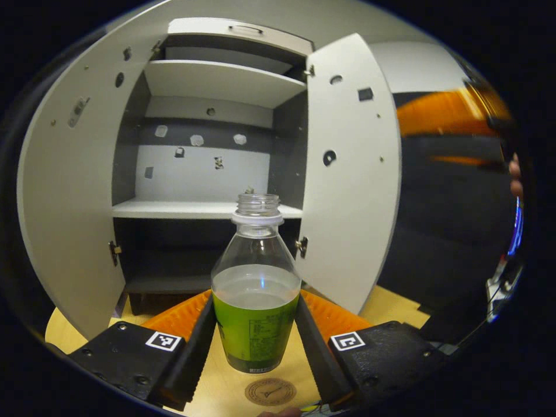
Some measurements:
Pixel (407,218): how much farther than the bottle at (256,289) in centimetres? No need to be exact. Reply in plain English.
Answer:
Around 80 cm deeper.
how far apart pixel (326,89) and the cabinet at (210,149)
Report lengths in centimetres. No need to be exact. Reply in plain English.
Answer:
About 44 cm apart.
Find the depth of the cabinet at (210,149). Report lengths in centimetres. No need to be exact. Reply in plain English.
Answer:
Its depth is about 59 cm.
